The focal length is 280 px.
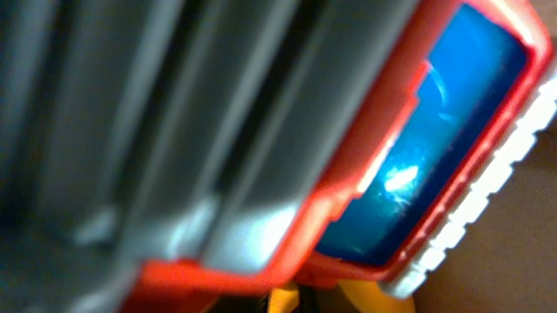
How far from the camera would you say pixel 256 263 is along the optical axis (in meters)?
0.063

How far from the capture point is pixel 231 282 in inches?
2.56

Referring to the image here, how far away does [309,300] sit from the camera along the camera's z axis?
0.217ft

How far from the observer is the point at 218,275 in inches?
2.49

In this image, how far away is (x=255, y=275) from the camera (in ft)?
0.208

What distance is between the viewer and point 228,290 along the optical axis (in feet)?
0.211
